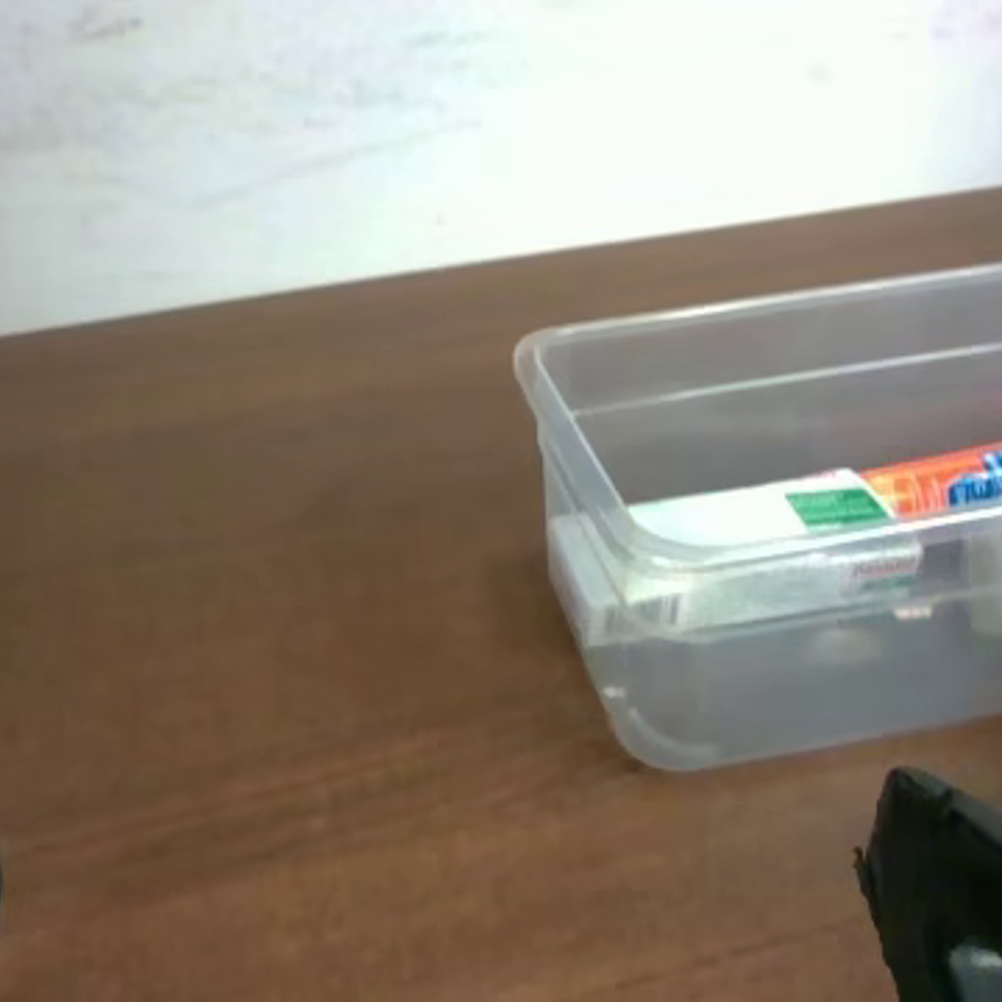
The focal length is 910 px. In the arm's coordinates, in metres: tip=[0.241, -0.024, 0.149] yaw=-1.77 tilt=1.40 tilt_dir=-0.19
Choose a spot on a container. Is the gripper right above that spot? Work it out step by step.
Container: pixel (711, 399)
Spot straight below the gripper: below the picture
Error right in the picture ≈ 0.096 m
Error up in the picture ≈ 0.234 m
Picture right, in the arm's axes = (cos(yaw), sin(yaw)) = (cos(-1.77), sin(-1.77)) = (-0.198, -0.980)
Picture up, in the arm's axes = (-sin(yaw), cos(yaw)) = (0.980, -0.198)
Move = error right × picture right + error up × picture up = 0.096 × (-0.198, -0.980) + 0.234 × (0.980, -0.198) = (0.210, -0.140) m
Target = tip + move = (0.241, -0.024) + (0.210, -0.140) = (0.451, -0.164) m
Distance to move = √(0.210² + (-0.140)²) = 0.252 m
Lined up (within 0.02 m)? 0.252 ≥ 0.02, so no
